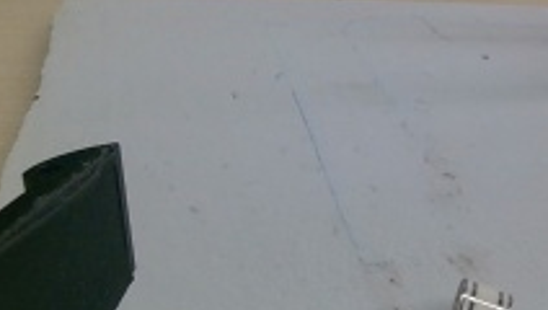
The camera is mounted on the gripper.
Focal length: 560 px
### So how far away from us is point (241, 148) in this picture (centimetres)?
27.0 centimetres

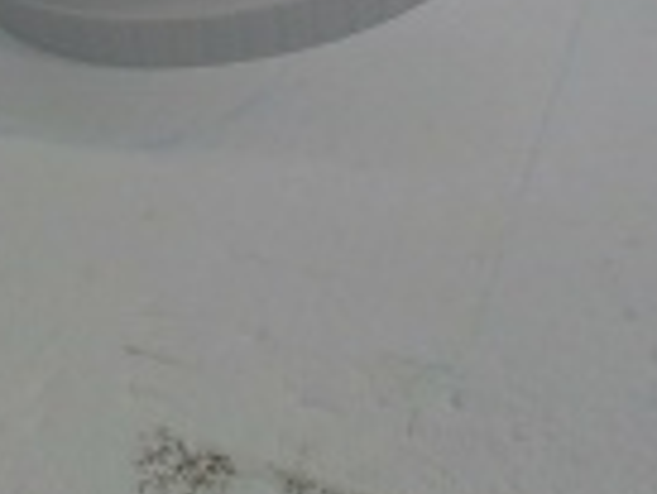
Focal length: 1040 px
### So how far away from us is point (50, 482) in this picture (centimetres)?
18.6 centimetres

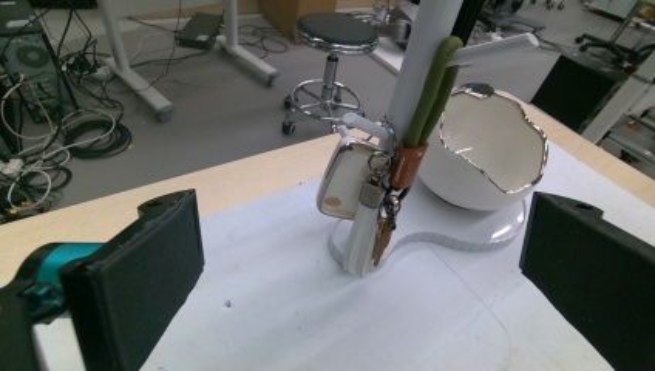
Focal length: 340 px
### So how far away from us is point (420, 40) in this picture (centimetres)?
17.6 centimetres

